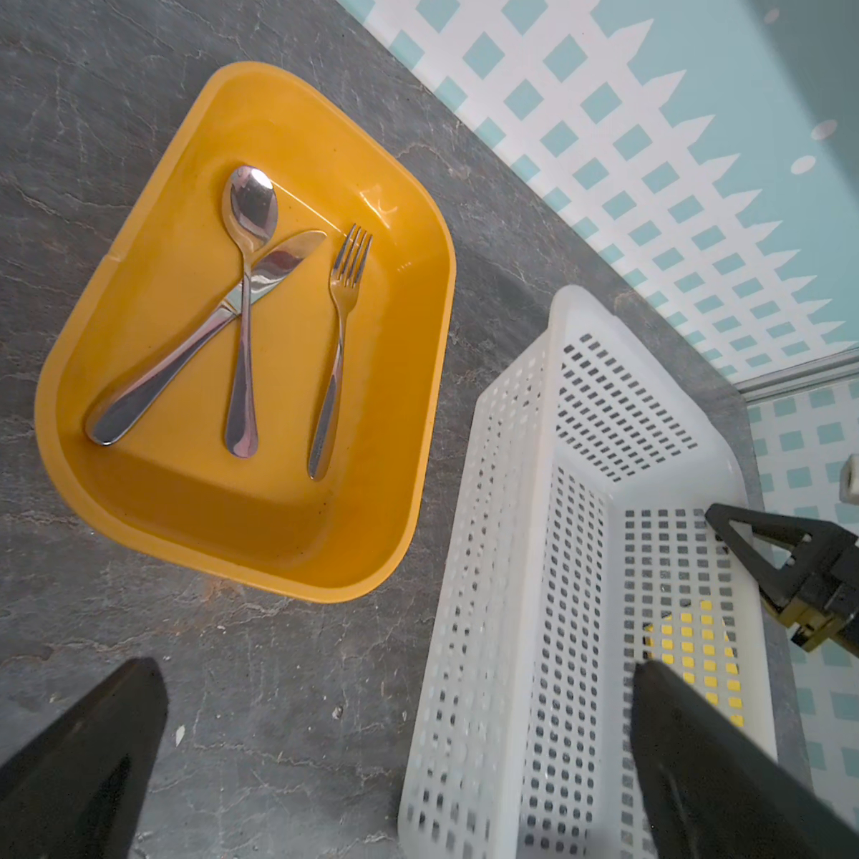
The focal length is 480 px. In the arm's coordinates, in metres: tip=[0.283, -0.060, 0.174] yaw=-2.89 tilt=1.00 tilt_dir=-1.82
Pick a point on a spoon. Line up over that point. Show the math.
Spoon: pixel (248, 201)
Where the gripper would land: (167, 646)
Gap right in the picture ≈ 0.005 m
Gap up in the picture ≈ 0.223 m
Picture right, in the arm's axes = (cos(yaw), sin(yaw)) = (cos(-2.89), sin(-2.89)) = (-0.969, -0.249)
Picture up, in the arm's axes = (-sin(yaw), cos(yaw)) = (0.249, -0.969)
Move = gap right × picture right + gap up × picture up = 0.005 × (-0.969, -0.249) + 0.223 × (0.249, -0.969) = (0.051, -0.217) m
Target = tip + move = (0.283, -0.060) + (0.051, -0.217) = (0.334, -0.277) m
Distance to move = √(0.051² + (-0.217)²) = 0.223 m
Lined up before moving (within 0.02 m)? 0.223 ≥ 0.02, so no
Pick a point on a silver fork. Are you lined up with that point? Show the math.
Silver fork: pixel (343, 281)
Where the gripper would land: (167, 646)
Gap right in the picture ≈ 0.082 m
Gap up in the picture ≈ 0.213 m
Picture right, in the arm's axes = (cos(yaw), sin(yaw)) = (cos(-2.89), sin(-2.89)) = (-0.969, -0.249)
Picture up, in the arm's axes = (-sin(yaw), cos(yaw)) = (0.249, -0.969)
Move = gap right × picture right + gap up × picture up = 0.082 × (-0.969, -0.249) + 0.213 × (0.249, -0.969) = (-0.026, -0.227) m
Target = tip + move = (0.283, -0.060) + (-0.026, -0.227) = (0.257, -0.287) m
Distance to move = √((-0.026)² + (-0.227)²) = 0.228 m
Lined up (within 0.02 m)? 0.228 ≥ 0.02, so no
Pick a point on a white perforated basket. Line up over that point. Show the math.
White perforated basket: pixel (592, 580)
Where the gripper would land: (167, 646)
Gap right in the picture ≈ 0.344 m
Gap up in the picture ≈ 0.036 m
Picture right, in the arm's axes = (cos(yaw), sin(yaw)) = (cos(-2.89), sin(-2.89)) = (-0.969, -0.249)
Picture up, in the arm's axes = (-sin(yaw), cos(yaw)) = (0.249, -0.969)
Move = gap right × picture right + gap up × picture up = 0.344 × (-0.969, -0.249) + 0.036 × (0.249, -0.969) = (-0.324, -0.121) m
Target = tip + move = (0.283, -0.060) + (-0.324, -0.121) = (-0.041, -0.181) m
Distance to move = √((-0.324)² + (-0.121)²) = 0.346 m
Lined up before moving (within 0.02 m)? 0.346 ≥ 0.02, so no
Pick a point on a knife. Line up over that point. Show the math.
Knife: pixel (119, 413)
Where the gripper would land: (167, 646)
Gap right in the picture ≈ -0.037 m
Gap up in the picture ≈ 0.095 m
Picture right, in the arm's axes = (cos(yaw), sin(yaw)) = (cos(-2.89), sin(-2.89)) = (-0.969, -0.249)
Picture up, in the arm's axes = (-sin(yaw), cos(yaw)) = (0.249, -0.969)
Move = gap right × picture right + gap up × picture up = -0.037 × (-0.969, -0.249) + 0.095 × (0.249, -0.969) = (0.060, -0.083) m
Target = tip + move = (0.283, -0.060) + (0.060, -0.083) = (0.343, -0.143) m
Distance to move = √(0.060² + (-0.083)²) = 0.102 m
Lined up before moving (within 0.02 m)? 0.102 ≥ 0.02, so no
